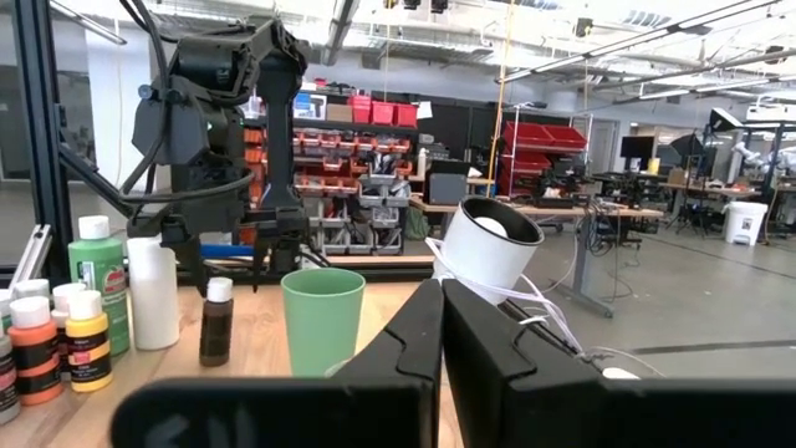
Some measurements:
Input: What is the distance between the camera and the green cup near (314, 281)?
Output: 44.9 centimeters
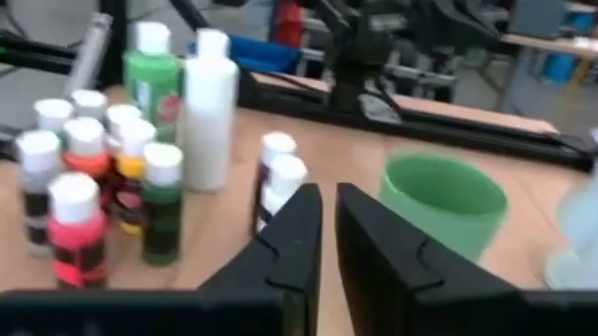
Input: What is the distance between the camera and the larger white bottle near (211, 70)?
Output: 40.6 centimeters
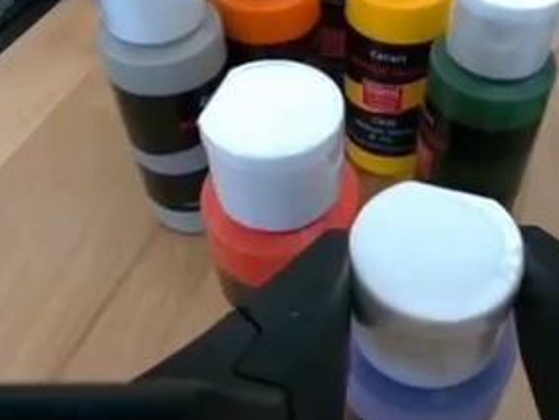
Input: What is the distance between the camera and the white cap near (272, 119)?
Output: 11.8 centimeters
